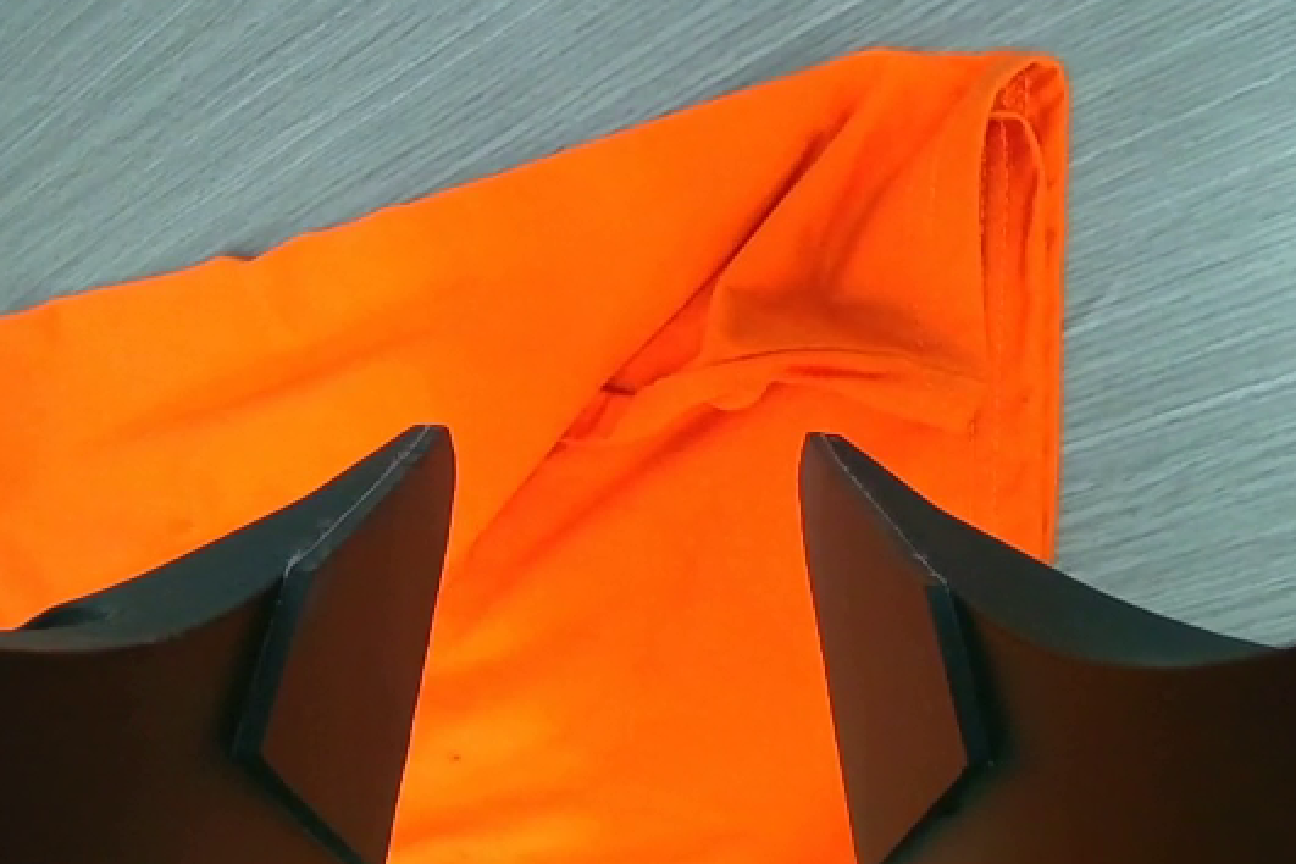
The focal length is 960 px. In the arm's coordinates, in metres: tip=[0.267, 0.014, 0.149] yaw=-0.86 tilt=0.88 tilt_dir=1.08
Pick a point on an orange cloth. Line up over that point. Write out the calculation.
Orange cloth: pixel (630, 316)
Going straight down, the gripper lands at: (790, 380)
Error right in the image ≈ -0.050 m
Error up in the image ≈ 0.014 m
Image right, in the arm's axes = (cos(yaw), sin(yaw)) = (cos(-0.86), sin(-0.86)) = (0.652, -0.758)
Image up, in the arm's axes = (-sin(yaw), cos(yaw)) = (0.758, 0.652)
Move = error right * image right + error up * image up = -0.050 * (0.652, -0.758) + 0.014 * (0.758, 0.652) = (-0.022, 0.047) m
Target = tip + move = (0.267, 0.014) + (-0.022, 0.047) = (0.245, 0.061) m
Distance to move = sqrt((-0.022)^2 + 0.047^2) = 0.052 m
Lined up before moving (within 0.02 m)? 0.052 >= 0.02, so no
